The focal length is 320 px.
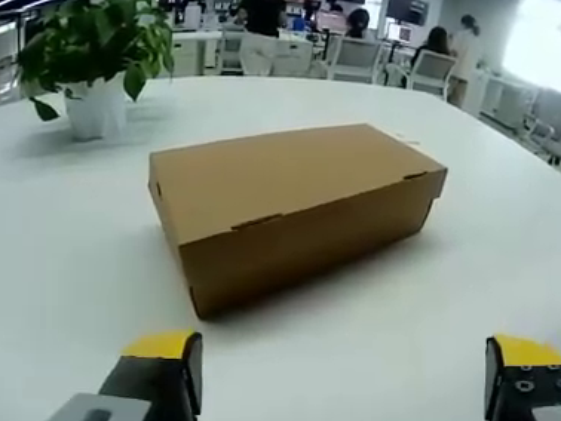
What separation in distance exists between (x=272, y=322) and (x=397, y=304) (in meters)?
0.121

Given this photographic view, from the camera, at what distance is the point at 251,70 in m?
2.720

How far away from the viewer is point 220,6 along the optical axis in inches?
197.14

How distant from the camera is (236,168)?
0.298m

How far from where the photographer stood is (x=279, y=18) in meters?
2.436

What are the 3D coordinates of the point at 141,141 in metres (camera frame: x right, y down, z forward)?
(-0.276, -0.127, 0.560)

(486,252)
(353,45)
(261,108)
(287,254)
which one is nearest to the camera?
(287,254)

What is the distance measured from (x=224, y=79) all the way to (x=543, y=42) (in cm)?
476.9

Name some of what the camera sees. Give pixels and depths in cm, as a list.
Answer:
- potted plant (94,63): 44.4 cm

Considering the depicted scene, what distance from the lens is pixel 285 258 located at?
0.882ft

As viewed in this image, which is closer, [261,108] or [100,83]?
[100,83]

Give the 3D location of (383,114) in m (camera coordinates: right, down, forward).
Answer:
(0.279, -0.265, 0.802)

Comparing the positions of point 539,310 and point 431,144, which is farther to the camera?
point 431,144

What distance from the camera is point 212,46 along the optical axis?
3.062 m

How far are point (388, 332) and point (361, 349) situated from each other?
0.032m

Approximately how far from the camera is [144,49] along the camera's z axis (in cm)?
53.4

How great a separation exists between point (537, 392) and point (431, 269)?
0.954 ft

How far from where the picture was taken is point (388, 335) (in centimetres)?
25.0
